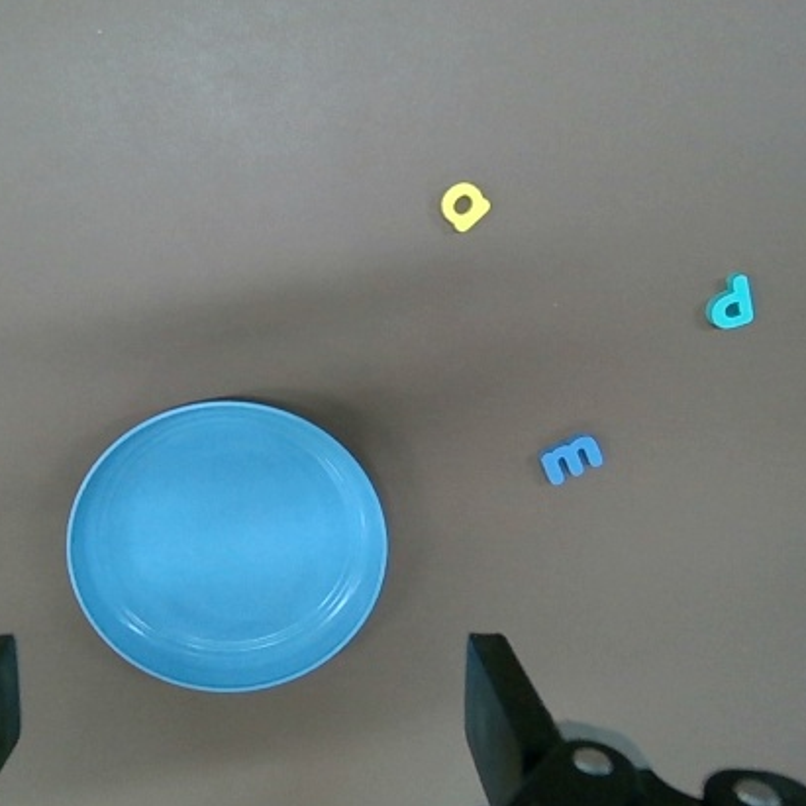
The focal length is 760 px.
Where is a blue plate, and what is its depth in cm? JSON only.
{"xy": [228, 530], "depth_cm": 48.7}
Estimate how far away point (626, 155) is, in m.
0.445
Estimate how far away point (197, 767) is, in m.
0.537
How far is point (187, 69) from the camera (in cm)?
42.5
